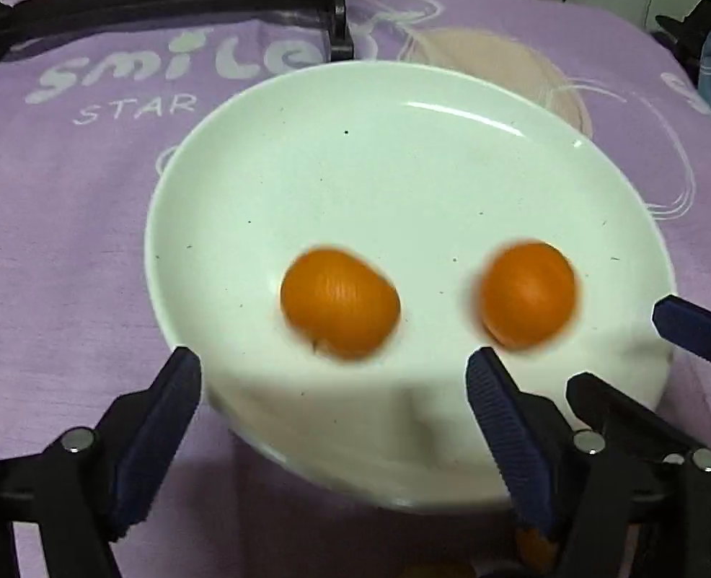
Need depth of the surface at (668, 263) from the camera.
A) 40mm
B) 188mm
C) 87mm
B)
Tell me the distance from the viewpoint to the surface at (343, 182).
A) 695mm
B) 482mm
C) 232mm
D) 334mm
C)
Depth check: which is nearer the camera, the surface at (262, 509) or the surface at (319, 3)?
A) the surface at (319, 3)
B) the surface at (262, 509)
B)
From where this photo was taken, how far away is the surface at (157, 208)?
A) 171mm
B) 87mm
A)
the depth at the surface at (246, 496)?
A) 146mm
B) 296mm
A)
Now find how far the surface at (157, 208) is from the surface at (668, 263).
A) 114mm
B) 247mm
B)
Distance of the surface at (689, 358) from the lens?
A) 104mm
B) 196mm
B)
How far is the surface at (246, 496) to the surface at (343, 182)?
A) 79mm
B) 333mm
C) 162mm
C)
